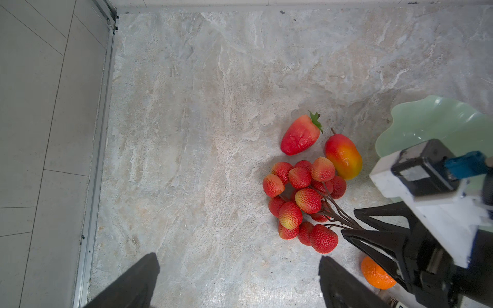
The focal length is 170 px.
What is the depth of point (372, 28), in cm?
39.4
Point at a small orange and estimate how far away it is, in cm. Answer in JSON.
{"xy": [377, 277], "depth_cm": 28.6}
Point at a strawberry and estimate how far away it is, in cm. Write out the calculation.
Location: (302, 135)
Opposite edges: (284, 152), (318, 118)
Span in pixels = √((318 − 284)² + (152 − 118)²) = 48 px
Physical span ≈ 8.8 cm
Depth = focal length × physical span ÷ span in pixels = 170 × 8.8 ÷ 48 = 31.2 cm
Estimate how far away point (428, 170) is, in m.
0.131
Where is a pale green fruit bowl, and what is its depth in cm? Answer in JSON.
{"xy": [444, 119], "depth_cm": 33.7}
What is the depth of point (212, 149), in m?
0.341
